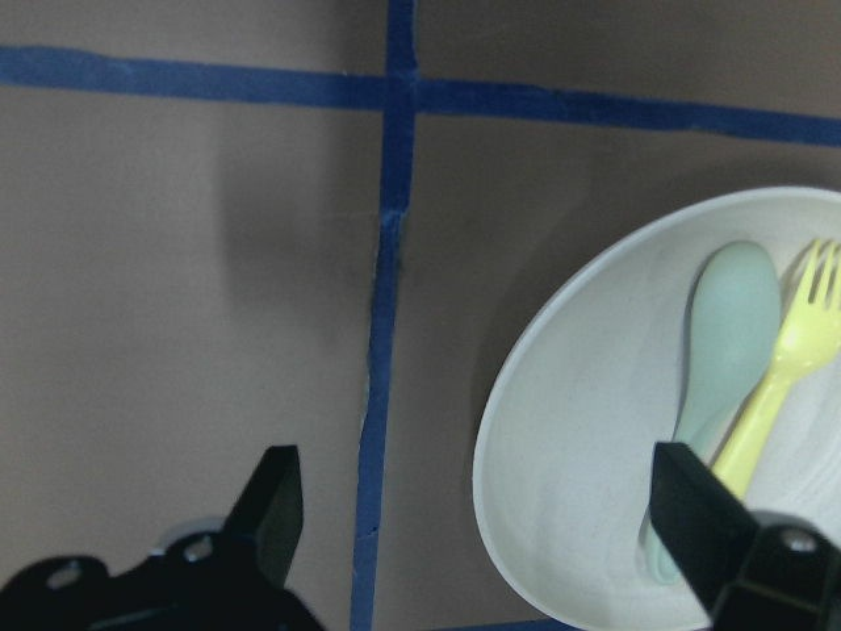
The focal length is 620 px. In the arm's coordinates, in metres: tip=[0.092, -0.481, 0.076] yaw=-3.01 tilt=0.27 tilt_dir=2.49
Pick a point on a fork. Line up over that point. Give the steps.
Fork: at (807, 345)
Going straight down, the gripper lands at: (427, 343)
Gap right in the picture: about 0.144 m
Gap up in the picture: about -0.008 m
Picture right, in the arm's axes = (cos(yaw), sin(yaw)) = (cos(-3.01), sin(-3.01)) = (-0.991, -0.131)
Picture up, in the arm's axes = (-sin(yaw), cos(yaw)) = (0.131, -0.991)
Move = gap right * picture right + gap up * picture up = 0.144 * (-0.991, -0.131) + (-0.008) * (0.131, -0.991) = (-0.144, -0.011) m
New position = tip + move = (0.092, -0.481) + (-0.144, -0.011) = (-0.052, -0.492) m
Length of the move = sqrt((-0.144)^2 + (-0.011)^2) = 0.144 m
Lined up before the move (within 0.02 m)? 0.144 >= 0.02, so no
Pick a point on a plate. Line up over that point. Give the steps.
Plate: at (585, 395)
Going straight down, the gripper lands at: (427, 343)
Gap right in the picture: about 0.065 m
Gap up in the picture: about -0.031 m
Picture right, in the arm's axes = (cos(yaw), sin(yaw)) = (cos(-3.01), sin(-3.01)) = (-0.991, -0.131)
Picture up, in the arm's axes = (-sin(yaw), cos(yaw)) = (0.131, -0.991)
Move = gap right * picture right + gap up * picture up = 0.065 * (-0.991, -0.131) + (-0.031) * (0.131, -0.991) = (-0.068, 0.022) m
New position = tip + move = (0.092, -0.481) + (-0.068, 0.022) = (0.024, -0.459) m
Length of the move = sqrt((-0.068)^2 + 0.022^2) = 0.071 m
Lined up before the move (within 0.02 m)? 0.071 >= 0.02, so no
